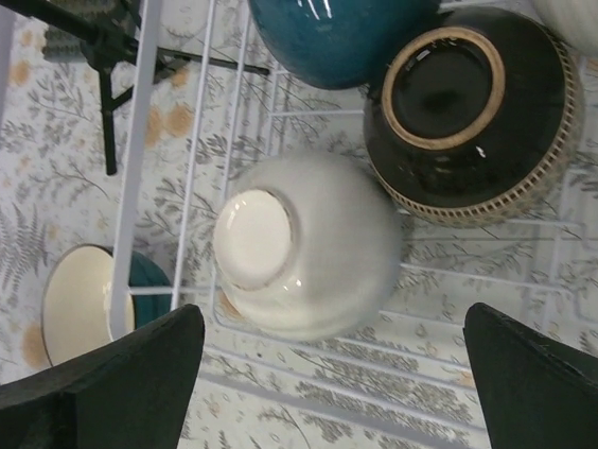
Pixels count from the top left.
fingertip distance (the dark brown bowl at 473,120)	104 mm
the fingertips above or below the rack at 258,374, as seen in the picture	above
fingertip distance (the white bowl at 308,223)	89 mm
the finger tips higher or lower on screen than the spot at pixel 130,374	higher
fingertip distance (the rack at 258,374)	215 mm
